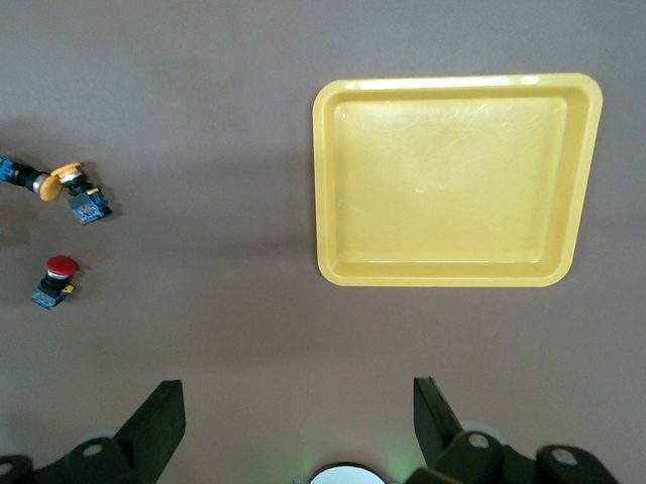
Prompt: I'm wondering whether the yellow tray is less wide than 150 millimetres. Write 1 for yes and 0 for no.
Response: 0

